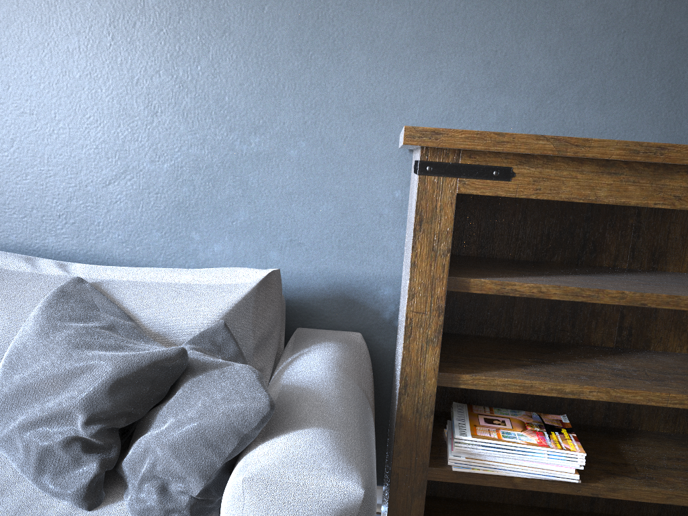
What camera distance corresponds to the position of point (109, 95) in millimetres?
1735

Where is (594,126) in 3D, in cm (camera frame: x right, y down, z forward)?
(70, -39, 165)

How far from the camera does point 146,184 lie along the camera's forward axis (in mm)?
1773

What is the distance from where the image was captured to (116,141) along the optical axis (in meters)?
1.76

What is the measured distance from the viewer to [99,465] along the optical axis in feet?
3.72

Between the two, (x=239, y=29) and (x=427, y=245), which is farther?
(x=239, y=29)

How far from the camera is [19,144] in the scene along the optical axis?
178cm

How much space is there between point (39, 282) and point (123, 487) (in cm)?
61

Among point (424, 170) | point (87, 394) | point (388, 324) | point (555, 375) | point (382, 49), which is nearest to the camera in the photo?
point (87, 394)

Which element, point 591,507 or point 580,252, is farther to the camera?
point 591,507

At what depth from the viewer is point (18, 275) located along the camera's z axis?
1529 millimetres

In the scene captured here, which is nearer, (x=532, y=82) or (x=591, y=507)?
(x=532, y=82)

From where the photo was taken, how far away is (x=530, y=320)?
5.64 feet

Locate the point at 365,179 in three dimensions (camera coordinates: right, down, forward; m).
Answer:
(0.06, -0.26, 1.72)

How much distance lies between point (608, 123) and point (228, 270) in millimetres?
1116

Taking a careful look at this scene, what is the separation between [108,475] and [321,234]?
858 mm

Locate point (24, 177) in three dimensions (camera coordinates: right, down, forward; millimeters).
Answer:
(-964, -273, 1797)

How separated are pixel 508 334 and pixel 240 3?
1.21 metres

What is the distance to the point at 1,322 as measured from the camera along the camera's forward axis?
1452 millimetres

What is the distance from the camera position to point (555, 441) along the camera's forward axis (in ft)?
4.80

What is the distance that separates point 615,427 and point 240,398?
1.22 meters

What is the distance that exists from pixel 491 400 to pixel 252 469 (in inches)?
38.8

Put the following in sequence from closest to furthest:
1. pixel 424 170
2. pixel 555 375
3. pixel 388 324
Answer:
pixel 424 170, pixel 555 375, pixel 388 324
